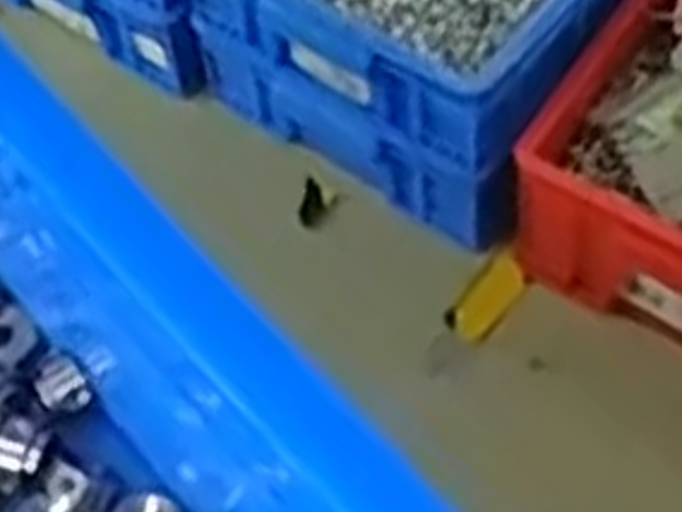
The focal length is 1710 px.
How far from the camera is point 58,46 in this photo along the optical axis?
164.1 centimetres

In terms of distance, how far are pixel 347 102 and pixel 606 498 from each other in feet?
1.30

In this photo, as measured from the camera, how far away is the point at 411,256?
1.48 m

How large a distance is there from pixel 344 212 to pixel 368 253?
44mm

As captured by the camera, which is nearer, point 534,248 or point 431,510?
point 431,510

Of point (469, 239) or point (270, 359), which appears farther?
point (469, 239)

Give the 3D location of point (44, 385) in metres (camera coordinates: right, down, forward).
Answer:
(-0.076, 0.033, 0.445)

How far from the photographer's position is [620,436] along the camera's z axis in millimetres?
1408

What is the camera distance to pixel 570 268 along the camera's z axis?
4.648ft

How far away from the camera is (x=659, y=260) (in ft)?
4.25

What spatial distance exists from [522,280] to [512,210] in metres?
0.06

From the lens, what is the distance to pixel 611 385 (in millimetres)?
1400

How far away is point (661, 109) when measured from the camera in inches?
55.30

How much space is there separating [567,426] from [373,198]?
0.26m

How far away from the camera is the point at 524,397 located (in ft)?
4.70

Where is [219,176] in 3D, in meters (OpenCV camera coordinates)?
(-0.109, -0.071, 1.543)

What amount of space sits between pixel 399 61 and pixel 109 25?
0.37m

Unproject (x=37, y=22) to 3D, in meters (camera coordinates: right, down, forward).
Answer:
(-0.294, -0.225, 1.663)

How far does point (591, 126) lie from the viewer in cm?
140.3

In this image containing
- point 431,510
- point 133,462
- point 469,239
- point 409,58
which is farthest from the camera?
point 469,239

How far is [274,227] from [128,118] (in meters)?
0.17

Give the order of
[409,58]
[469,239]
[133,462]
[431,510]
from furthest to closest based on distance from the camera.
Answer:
[469,239] → [409,58] → [133,462] → [431,510]
